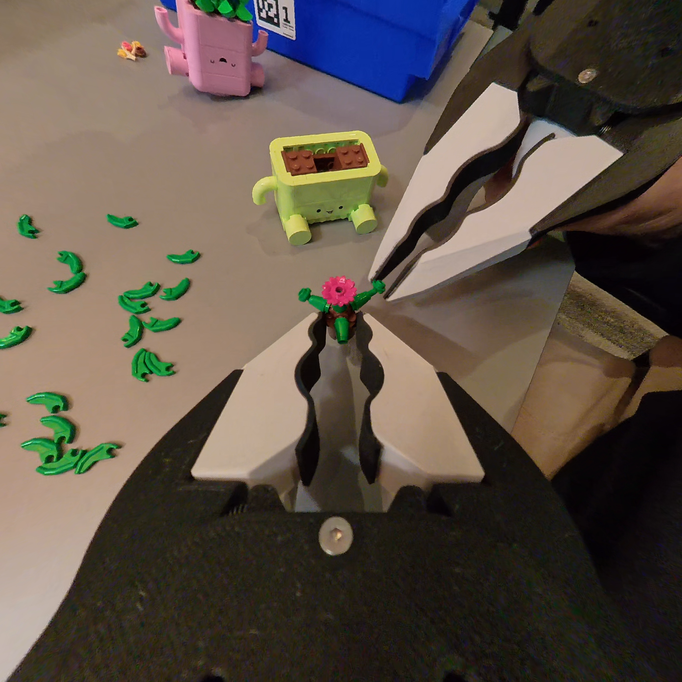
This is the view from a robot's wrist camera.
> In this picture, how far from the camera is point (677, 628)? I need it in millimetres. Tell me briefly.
Point (677, 628) sits 98 mm from the camera.
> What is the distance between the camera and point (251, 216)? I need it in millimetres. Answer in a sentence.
In this image, the depth of point (251, 216) is roughly 204 mm.
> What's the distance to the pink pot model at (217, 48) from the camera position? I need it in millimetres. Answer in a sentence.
From where the picture was taken, the pink pot model at (217, 48) is about 213 mm away.
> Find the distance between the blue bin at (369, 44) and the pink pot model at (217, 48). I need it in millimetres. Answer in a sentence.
The real-world distance between the blue bin at (369, 44) and the pink pot model at (217, 48) is approximately 123 mm.
